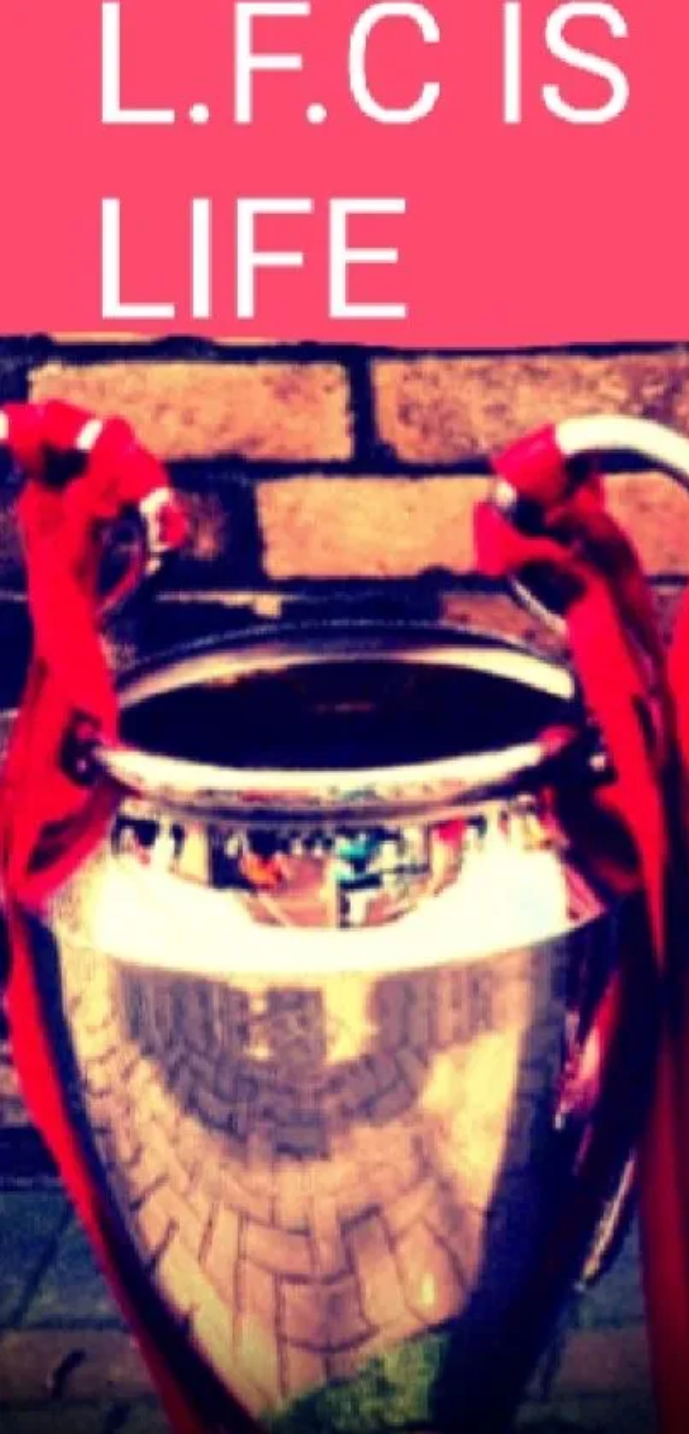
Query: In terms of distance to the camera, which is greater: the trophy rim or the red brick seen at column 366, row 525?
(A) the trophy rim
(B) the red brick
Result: B
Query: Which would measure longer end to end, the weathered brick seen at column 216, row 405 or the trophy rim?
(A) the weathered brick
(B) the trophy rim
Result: B
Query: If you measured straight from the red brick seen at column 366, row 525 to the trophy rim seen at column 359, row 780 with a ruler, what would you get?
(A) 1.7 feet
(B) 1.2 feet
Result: B
